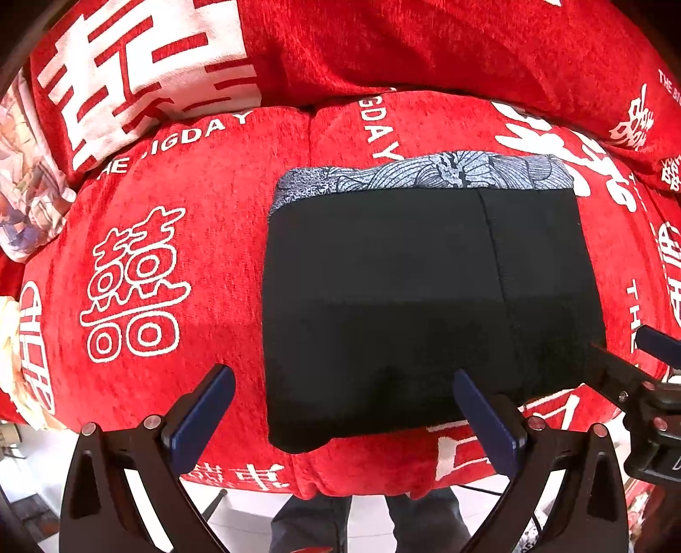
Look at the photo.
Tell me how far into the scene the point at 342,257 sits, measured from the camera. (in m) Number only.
0.155

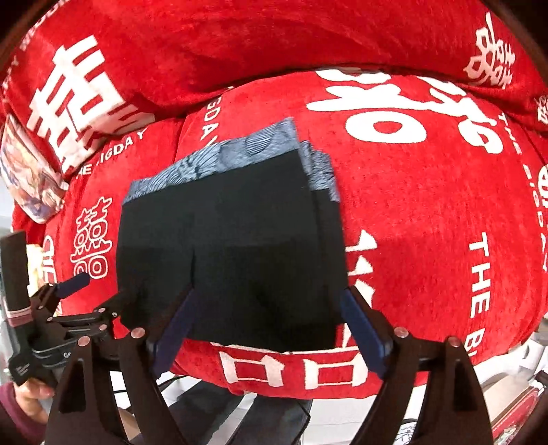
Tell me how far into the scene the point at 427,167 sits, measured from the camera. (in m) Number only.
0.205

